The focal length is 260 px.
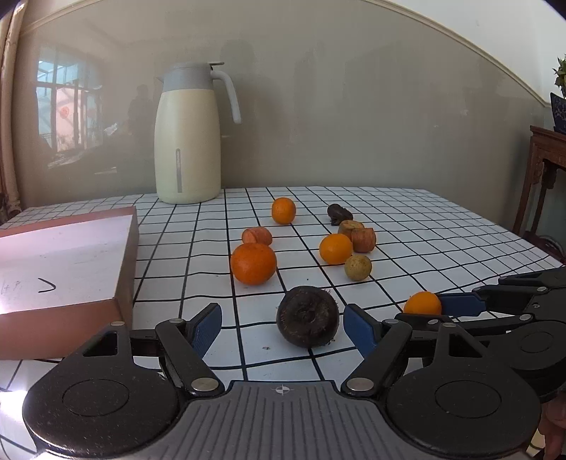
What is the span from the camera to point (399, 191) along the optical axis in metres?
0.645

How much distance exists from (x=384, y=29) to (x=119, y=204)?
795 mm

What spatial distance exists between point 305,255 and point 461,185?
78.0 centimetres

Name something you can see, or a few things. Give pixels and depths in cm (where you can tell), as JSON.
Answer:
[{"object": "dark round fruit", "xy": [306, 321], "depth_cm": 17.2}, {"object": "shallow brown box", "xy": [126, 268]}, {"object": "cream thermos jug", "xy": [187, 138], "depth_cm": 42.0}]

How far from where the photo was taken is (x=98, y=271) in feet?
0.799

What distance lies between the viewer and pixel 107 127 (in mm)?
482

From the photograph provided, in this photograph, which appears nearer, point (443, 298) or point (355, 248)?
point (443, 298)

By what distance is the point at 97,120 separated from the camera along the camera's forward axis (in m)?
0.466

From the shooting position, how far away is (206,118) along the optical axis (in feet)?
1.406

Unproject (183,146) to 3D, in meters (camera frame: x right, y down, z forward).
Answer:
(-0.176, -0.173, 0.423)

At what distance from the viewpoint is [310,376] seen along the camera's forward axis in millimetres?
155

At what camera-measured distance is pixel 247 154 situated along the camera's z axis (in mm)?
589

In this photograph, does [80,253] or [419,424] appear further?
[80,253]

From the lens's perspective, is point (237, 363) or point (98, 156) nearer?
point (237, 363)

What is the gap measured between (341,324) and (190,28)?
2.161ft

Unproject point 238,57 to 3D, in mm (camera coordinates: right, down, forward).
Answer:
(-101, -425, 488)

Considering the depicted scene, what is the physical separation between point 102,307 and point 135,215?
19.1cm

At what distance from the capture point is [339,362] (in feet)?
0.542
